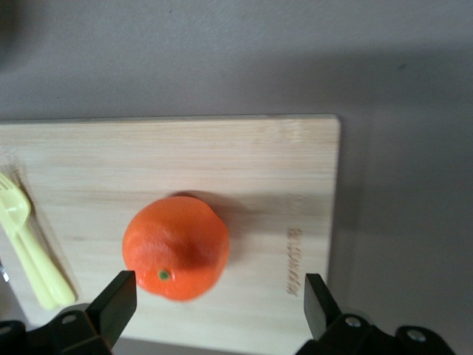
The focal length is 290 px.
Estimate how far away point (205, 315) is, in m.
0.280
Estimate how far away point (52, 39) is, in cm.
20.4
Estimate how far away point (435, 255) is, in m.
0.226
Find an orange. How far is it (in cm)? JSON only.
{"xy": [176, 242], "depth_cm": 17.9}
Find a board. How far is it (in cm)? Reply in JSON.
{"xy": [263, 170], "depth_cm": 20.6}
